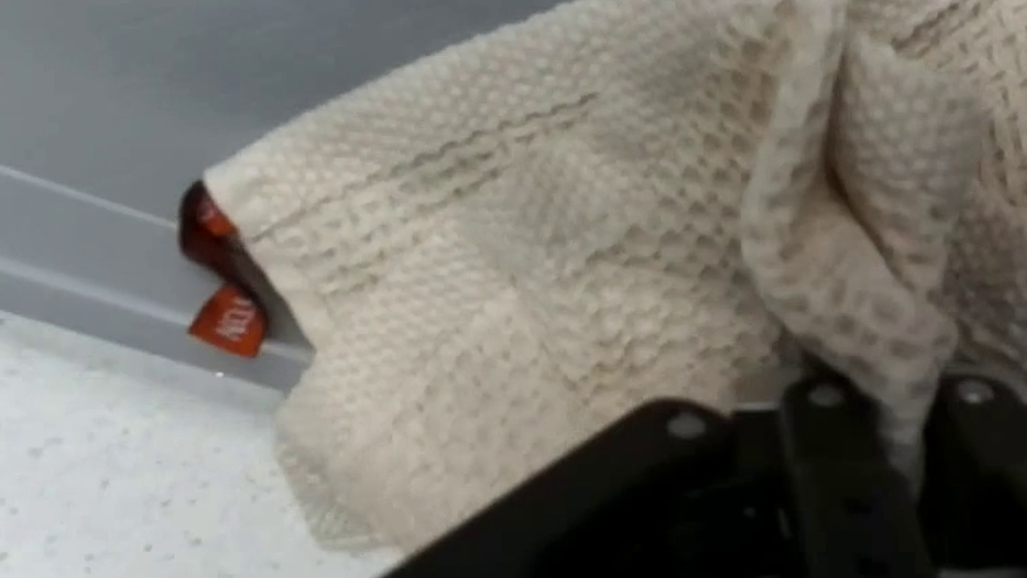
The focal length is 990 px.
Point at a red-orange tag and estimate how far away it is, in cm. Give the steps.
Location: (233, 321)
Edge pixels: (203, 305), (263, 335)
Apparent span = √((263 - 203)² + (335 - 305)²) = 67 px
Physical span ≈ 1.3 cm
Depth = focal length · physical span / apparent span = 990 · 1.3 / 67 = 19.2 cm
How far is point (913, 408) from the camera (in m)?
0.130
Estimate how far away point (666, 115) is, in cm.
14.6
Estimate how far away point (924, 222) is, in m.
0.138
